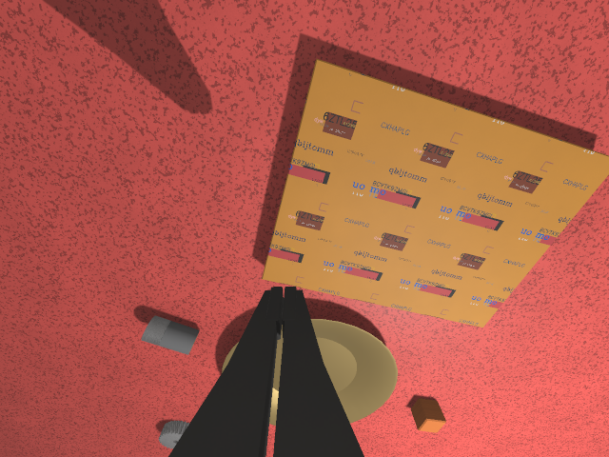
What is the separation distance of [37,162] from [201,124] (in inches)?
5.54

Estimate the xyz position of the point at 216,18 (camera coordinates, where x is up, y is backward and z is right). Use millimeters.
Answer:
(136, -162, -57)

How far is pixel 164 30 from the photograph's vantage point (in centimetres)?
16.5

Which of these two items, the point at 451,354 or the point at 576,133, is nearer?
the point at 576,133

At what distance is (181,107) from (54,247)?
0.620 ft

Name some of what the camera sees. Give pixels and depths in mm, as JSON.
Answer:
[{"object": "cube", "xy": [427, 415], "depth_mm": 324}, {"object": "battery", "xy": [170, 334], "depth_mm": 261}, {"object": "gear", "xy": [172, 433], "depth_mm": 356}, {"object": "box", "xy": [420, 199], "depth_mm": 194}]

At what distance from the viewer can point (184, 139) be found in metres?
0.20

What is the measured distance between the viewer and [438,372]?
320 millimetres

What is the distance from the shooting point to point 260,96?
182 millimetres

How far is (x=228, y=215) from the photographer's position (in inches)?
8.81

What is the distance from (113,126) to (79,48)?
0.05 m

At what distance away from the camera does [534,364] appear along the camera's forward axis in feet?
1.02

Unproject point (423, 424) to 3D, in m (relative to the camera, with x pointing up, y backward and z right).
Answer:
(-0.252, -0.324, 0.154)

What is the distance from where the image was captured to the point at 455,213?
200mm

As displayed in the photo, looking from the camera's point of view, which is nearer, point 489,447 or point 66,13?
point 66,13

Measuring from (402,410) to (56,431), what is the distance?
1.709 feet

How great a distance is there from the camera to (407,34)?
0.544 ft

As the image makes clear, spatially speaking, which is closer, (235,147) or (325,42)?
(325,42)
